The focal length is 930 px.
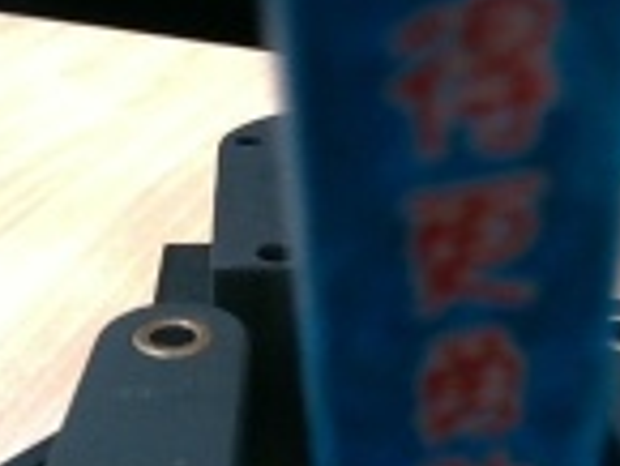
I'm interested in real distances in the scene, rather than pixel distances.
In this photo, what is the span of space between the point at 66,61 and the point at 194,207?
188 millimetres

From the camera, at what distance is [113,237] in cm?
36.3

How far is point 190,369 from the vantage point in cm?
7.4

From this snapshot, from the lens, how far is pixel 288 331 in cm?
8.8

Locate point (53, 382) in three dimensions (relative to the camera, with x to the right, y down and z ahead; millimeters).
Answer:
(-80, 46, 287)

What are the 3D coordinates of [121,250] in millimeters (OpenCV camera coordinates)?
(-72, 6, 355)

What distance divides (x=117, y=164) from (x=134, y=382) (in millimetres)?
354

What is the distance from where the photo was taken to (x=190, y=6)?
1035 millimetres

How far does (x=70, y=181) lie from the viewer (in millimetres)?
401

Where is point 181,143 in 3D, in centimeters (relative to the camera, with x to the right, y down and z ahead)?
(-6.1, -4.3, 43.8)

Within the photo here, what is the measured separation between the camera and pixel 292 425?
0.092 metres

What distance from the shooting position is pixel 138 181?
0.403 meters

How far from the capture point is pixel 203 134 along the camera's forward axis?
44.4 cm

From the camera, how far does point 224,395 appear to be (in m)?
0.071
